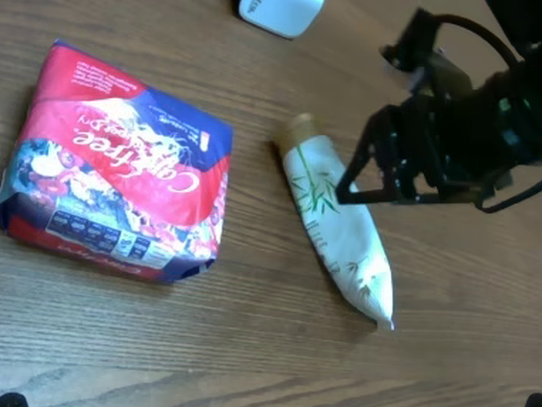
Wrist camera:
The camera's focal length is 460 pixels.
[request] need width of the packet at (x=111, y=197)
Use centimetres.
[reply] 12.7
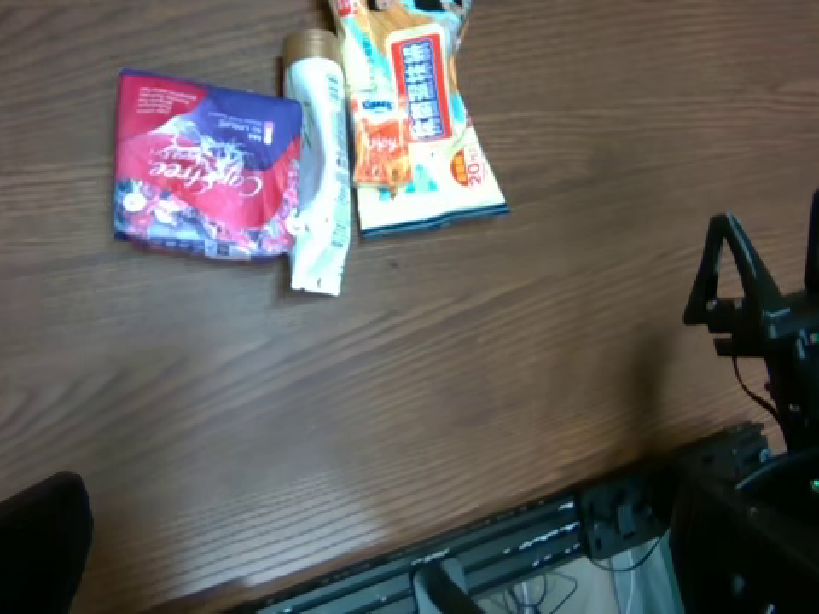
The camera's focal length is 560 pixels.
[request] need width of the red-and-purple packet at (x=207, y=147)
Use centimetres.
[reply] 12.5
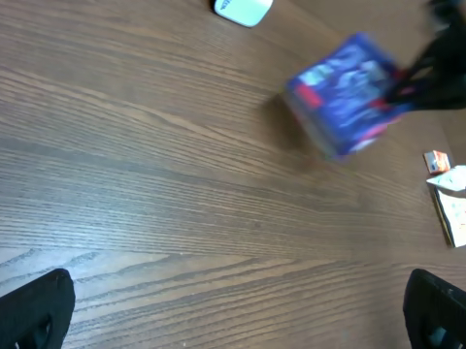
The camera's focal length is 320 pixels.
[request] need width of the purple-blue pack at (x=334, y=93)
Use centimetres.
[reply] 13.4
